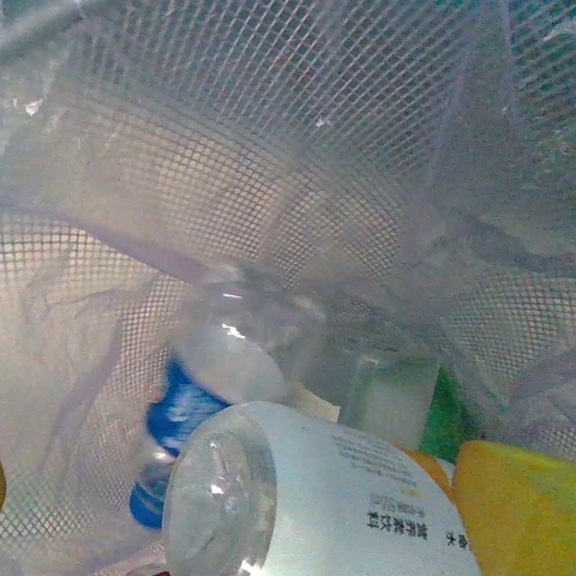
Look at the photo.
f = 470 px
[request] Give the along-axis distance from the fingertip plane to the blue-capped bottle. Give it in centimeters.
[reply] 10.9 centimeters
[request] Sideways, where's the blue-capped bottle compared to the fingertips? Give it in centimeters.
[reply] Left: 0.4 centimeters
